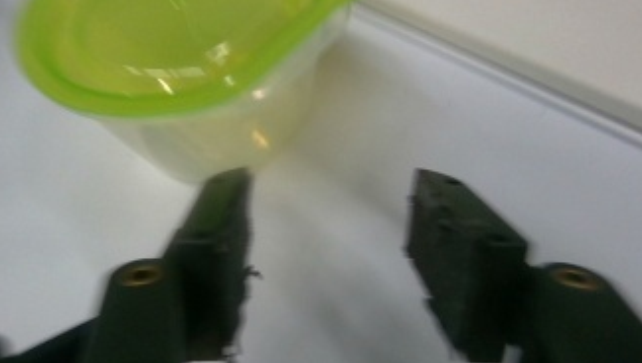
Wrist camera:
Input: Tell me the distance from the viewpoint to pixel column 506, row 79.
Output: 19.1 centimetres
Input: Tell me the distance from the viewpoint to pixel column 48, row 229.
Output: 17.3 centimetres
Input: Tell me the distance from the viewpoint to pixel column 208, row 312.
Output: 7.4 centimetres
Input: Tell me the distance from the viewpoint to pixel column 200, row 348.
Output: 7.4 centimetres
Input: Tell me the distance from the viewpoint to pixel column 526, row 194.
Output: 16.5 centimetres
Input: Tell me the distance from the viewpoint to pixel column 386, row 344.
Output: 13.9 centimetres
